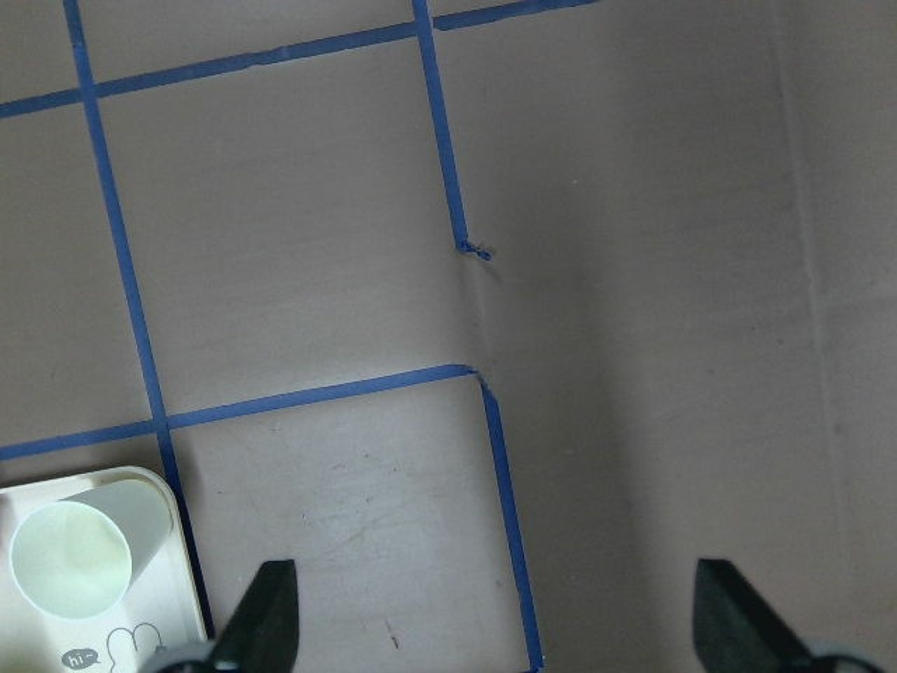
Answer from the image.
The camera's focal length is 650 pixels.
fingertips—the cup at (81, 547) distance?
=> roughly 0.403m
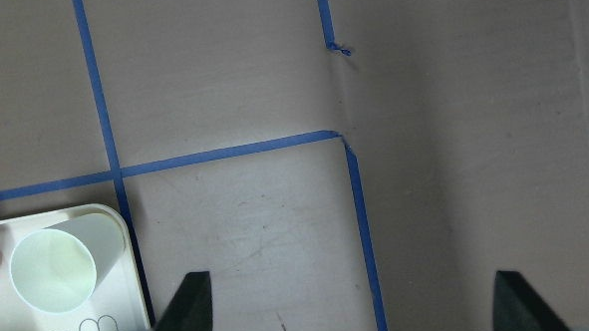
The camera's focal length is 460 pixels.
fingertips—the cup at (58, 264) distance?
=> roughly 0.398m
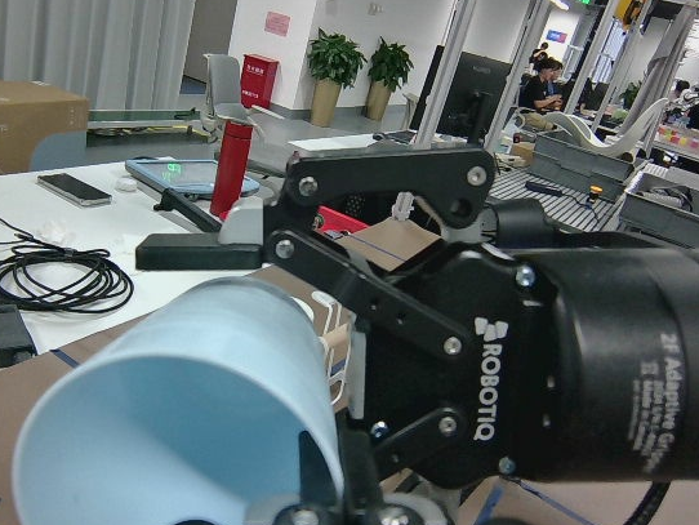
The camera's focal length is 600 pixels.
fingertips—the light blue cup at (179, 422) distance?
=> roughly 0.057m
